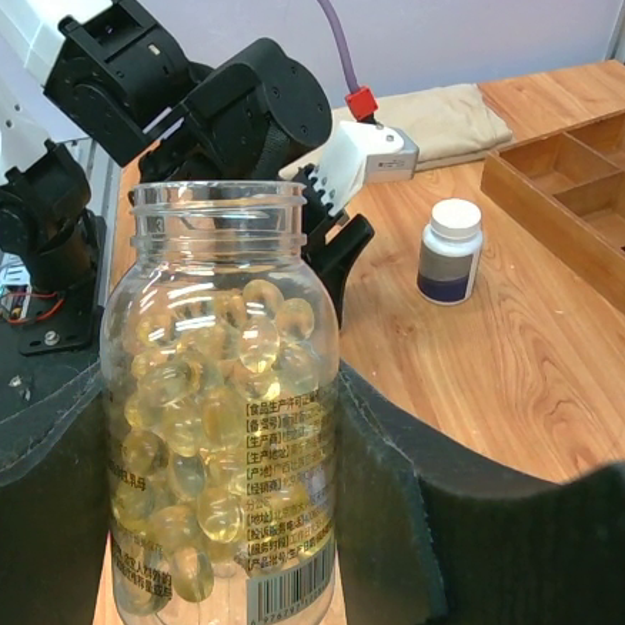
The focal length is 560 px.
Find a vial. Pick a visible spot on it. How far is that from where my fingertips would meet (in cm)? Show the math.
Where the fingertips would meet: pixel (225, 369), depth ≈ 14.9 cm
Vial: pixel (451, 239), depth ≈ 45.3 cm
Ahead = object depth − fingertip depth = 45.3 − 14.9 = 30.4 cm
Right of the fingertips ≈ 17.2 cm
Down from the fingertips ≈ -6.6 cm
Distance = √(ahead² + right² + down²) = √(30.4² + 17.2² + (-6.6)²) = 35.5 cm
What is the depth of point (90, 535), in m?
0.11
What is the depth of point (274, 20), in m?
0.71
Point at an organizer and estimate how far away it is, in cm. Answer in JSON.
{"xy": [578, 179], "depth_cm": 58.1}
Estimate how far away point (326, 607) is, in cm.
11.7
